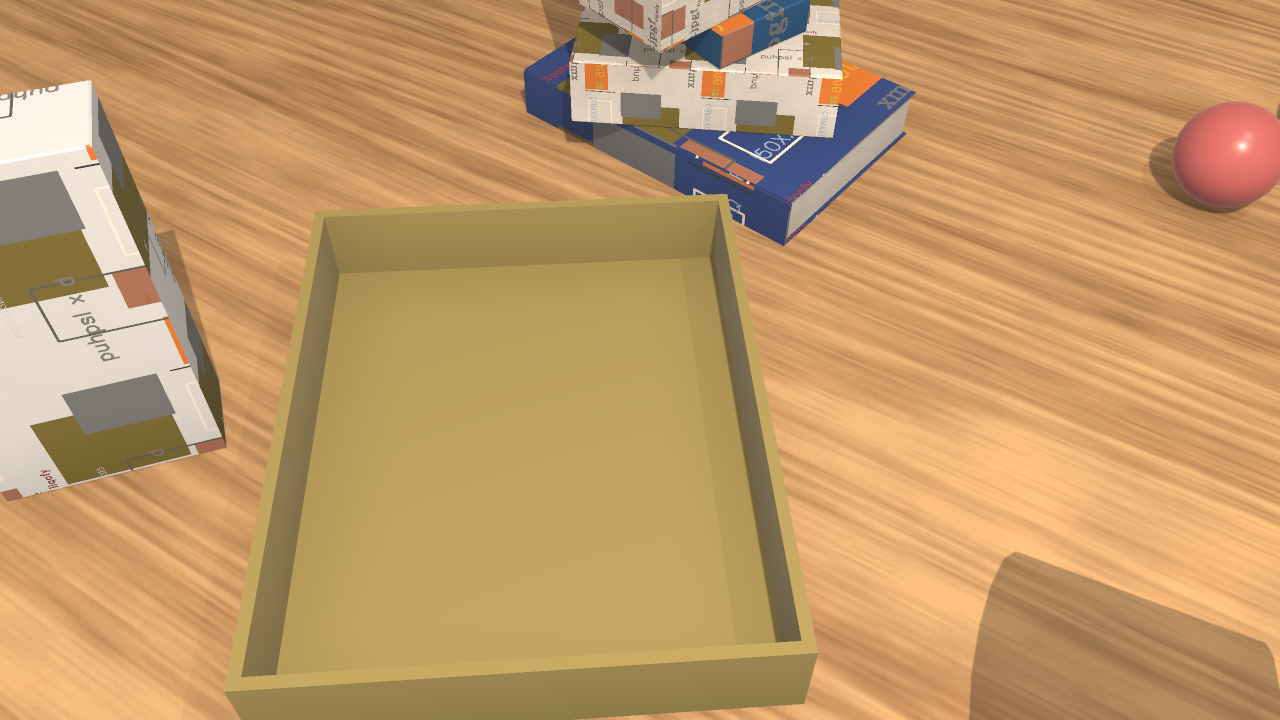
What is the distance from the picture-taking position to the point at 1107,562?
454 mm

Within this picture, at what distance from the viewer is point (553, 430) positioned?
494 mm

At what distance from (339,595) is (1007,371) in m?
0.322

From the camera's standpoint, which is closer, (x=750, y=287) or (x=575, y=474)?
(x=575, y=474)

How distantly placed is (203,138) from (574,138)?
218 mm

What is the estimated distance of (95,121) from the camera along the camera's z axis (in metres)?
0.382

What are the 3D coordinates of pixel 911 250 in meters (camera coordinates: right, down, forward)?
(0.145, -0.058, 0.582)

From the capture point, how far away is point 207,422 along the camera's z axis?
474mm

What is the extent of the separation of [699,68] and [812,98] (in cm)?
6.2

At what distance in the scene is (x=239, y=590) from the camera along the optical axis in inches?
17.39

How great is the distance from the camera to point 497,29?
723mm

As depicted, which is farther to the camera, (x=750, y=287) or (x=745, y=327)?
(x=750, y=287)

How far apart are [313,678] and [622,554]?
0.438 feet

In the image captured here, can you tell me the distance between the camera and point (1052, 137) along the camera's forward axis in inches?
25.56

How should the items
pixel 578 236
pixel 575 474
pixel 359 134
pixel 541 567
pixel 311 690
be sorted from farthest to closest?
1. pixel 359 134
2. pixel 578 236
3. pixel 575 474
4. pixel 541 567
5. pixel 311 690

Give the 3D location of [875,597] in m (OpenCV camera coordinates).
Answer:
(0.096, 0.096, 0.442)

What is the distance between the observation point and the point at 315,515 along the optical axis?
0.463 meters
